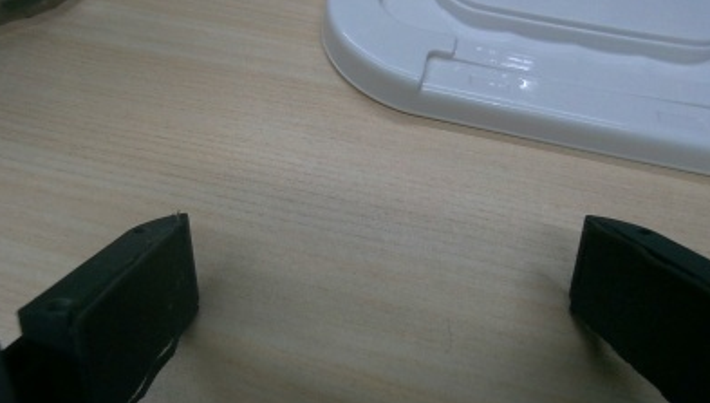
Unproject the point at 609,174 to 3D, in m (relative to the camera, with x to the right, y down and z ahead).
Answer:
(0.074, -0.008, 0.114)

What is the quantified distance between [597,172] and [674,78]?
0.142ft

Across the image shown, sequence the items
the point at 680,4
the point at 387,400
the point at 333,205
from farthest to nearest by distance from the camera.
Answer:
the point at 680,4 > the point at 333,205 > the point at 387,400

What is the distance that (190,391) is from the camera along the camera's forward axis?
3.39 inches

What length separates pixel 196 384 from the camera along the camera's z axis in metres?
0.087

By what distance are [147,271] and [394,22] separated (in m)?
0.101

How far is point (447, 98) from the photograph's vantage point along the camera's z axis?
115 millimetres

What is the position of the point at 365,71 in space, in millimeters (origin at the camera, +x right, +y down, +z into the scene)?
(3, -39, 119)

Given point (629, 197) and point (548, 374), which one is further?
point (629, 197)

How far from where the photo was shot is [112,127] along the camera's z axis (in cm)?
11.9

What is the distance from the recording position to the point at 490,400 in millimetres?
87

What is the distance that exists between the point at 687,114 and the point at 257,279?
127 mm

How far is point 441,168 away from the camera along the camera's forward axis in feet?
0.374

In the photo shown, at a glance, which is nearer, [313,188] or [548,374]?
[548,374]

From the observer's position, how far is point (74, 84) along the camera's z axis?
0.127m

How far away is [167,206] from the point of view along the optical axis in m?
0.107

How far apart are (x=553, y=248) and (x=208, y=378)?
91 mm
